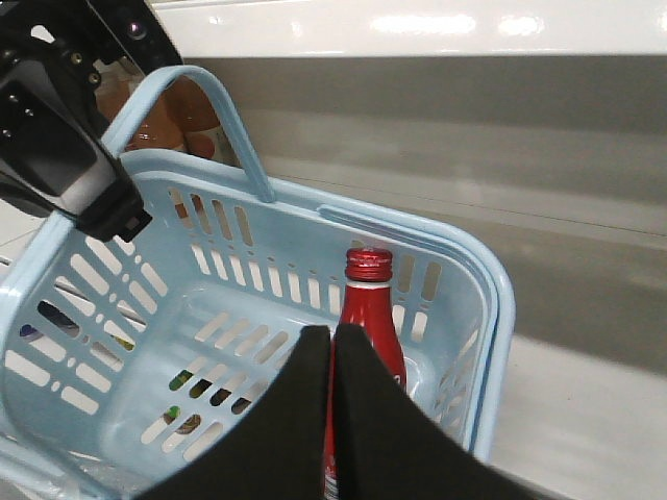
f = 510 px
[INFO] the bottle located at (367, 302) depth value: 298mm.
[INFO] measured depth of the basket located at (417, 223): 296mm.
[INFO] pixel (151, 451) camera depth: 407mm.
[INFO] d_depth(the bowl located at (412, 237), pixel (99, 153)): Not in this picture.
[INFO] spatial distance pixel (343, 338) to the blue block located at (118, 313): Not visible.
